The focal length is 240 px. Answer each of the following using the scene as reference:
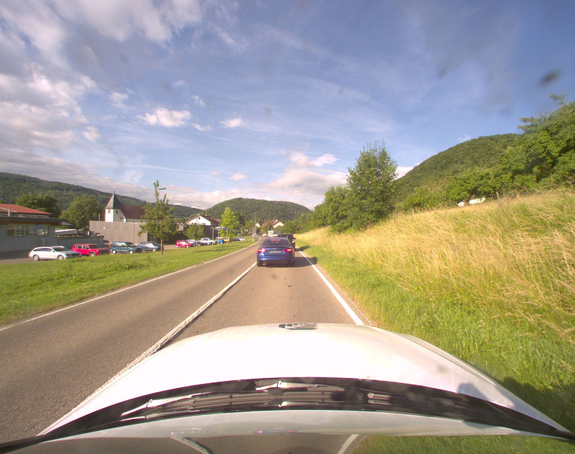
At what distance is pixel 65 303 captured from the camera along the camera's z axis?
17.8 feet

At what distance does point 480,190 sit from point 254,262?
1318 inches

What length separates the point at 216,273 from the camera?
9.29 metres

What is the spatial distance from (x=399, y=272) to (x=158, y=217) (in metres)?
23.1

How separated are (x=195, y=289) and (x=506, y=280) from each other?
278 inches

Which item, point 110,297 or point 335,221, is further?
point 335,221

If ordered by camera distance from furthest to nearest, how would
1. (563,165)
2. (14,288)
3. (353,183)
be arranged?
(353,183)
(563,165)
(14,288)

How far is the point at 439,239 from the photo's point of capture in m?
8.56

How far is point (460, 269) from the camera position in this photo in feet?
16.3

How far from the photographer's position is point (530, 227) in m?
5.72

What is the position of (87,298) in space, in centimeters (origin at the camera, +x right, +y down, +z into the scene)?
(-490, 175, 594)

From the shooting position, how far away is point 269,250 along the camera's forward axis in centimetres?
1053

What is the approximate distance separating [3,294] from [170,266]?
17.5 feet

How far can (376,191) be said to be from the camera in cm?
1904

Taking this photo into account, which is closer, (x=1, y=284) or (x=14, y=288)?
(x=14, y=288)

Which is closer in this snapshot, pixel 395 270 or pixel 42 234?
pixel 395 270

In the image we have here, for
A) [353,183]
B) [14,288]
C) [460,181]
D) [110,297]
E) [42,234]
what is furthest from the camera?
[42,234]

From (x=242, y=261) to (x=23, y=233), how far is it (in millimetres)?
47175

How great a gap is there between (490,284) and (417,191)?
44.0 metres

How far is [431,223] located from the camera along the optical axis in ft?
35.5

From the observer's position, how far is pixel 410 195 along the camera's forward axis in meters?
42.2

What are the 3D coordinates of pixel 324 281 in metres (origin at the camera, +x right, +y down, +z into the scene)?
(1.20, 1.73, 7.50)

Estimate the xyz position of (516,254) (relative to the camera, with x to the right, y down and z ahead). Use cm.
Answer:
(454, 54, 452)
